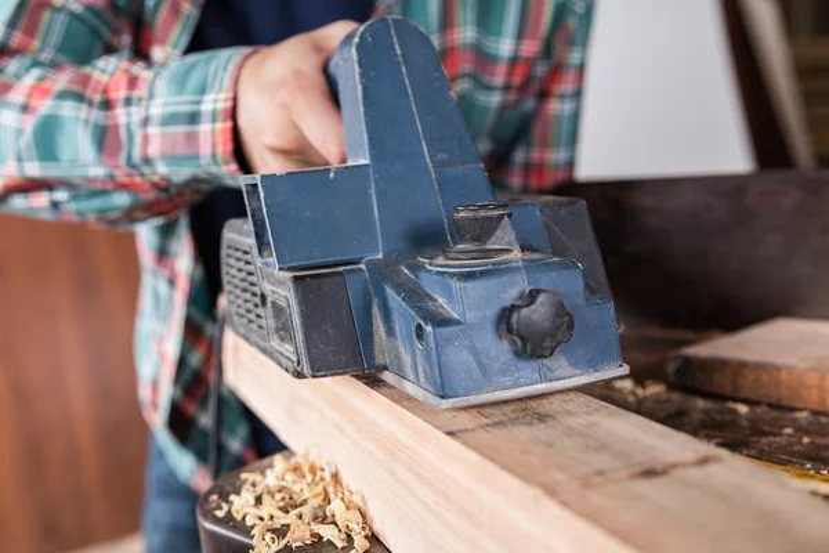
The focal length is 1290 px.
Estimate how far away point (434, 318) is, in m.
0.60
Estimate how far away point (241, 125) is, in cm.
79.0
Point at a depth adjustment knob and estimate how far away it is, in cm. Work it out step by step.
Position in the image: (538, 324)
Opposite edges: (513, 349), (563, 299)
Apparent size = √((563 − 513)² + (349 − 299)²) = 71 px
True size ≈ 3.2 cm
Depth = focal length × true size ÷ apparent size = 1290 × 3.2 ÷ 71 = 58.1 cm
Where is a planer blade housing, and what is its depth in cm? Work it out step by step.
Position in the image: (417, 250)
Opposite edges: (249, 176), (605, 378)
Apparent size = √((605 − 249)² + (378 − 176)²) = 409 px
True size ≈ 20.5 cm
Depth = focal length × true size ÷ apparent size = 1290 × 20.5 ÷ 409 = 64.7 cm
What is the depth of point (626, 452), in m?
0.55
